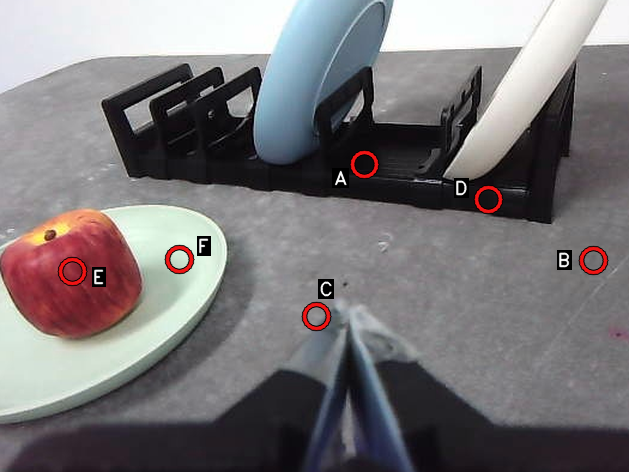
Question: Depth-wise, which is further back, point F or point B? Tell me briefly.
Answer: Point F is deeper.

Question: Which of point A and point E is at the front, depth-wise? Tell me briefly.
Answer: The closer one is point E.

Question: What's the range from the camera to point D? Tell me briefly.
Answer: 14.9 inches from the camera.

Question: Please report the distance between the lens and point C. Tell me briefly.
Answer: That's 13.0 inches.

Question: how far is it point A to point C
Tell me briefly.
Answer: 7.4 inches

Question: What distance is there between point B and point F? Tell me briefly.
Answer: Roughly 11.0 inches in a straight line.

